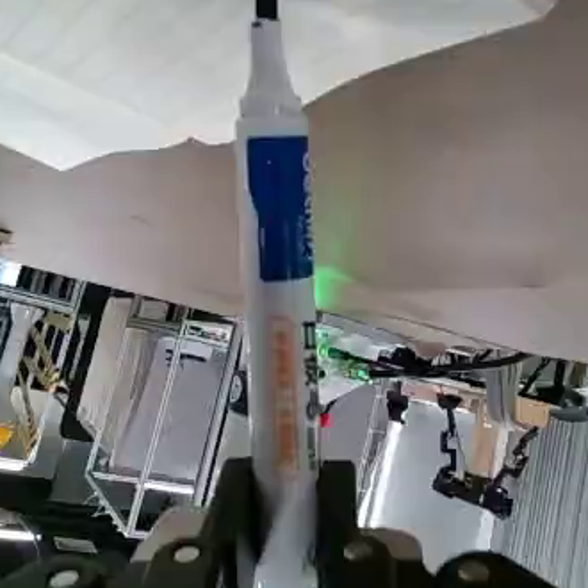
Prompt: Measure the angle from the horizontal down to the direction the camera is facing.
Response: 7°.

